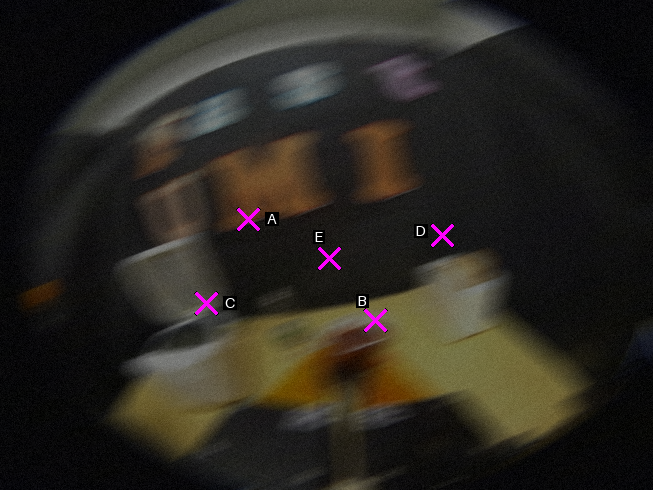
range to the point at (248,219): 75.1 centimetres
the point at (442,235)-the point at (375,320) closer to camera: The point at (375,320)
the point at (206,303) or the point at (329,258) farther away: The point at (329,258)
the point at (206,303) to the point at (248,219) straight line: 37.4 centimetres
